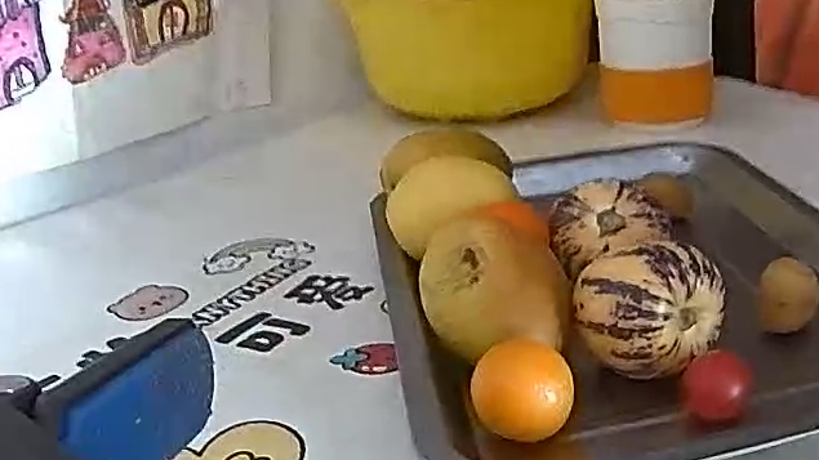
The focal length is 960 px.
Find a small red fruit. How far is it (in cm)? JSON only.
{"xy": [716, 391], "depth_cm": 31.4}
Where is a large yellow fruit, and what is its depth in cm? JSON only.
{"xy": [444, 187], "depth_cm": 44.8}
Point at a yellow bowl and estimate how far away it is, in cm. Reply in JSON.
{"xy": [501, 53], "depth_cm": 68.8}
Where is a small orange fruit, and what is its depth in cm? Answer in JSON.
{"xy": [522, 385], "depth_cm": 31.2}
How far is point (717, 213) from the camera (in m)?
0.504
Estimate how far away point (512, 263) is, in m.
0.360
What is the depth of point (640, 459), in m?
0.282
